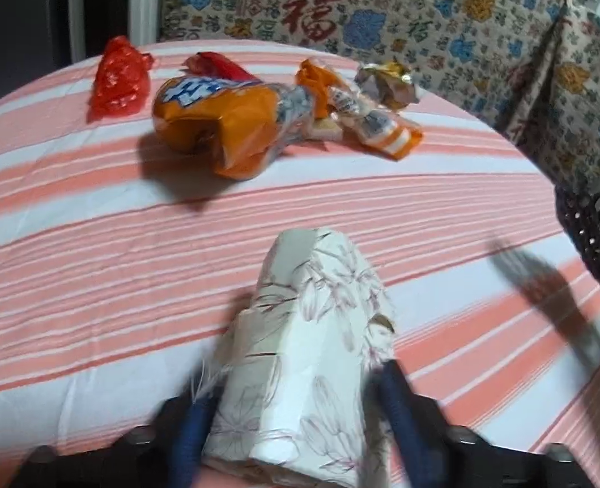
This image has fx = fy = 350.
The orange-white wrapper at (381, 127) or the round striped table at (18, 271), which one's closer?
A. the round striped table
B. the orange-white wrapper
A.

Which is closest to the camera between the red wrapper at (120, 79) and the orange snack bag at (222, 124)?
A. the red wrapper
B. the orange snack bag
B.

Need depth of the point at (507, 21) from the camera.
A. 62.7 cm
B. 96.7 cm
A.

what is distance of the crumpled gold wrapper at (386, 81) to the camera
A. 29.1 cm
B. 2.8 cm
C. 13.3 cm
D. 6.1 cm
A.

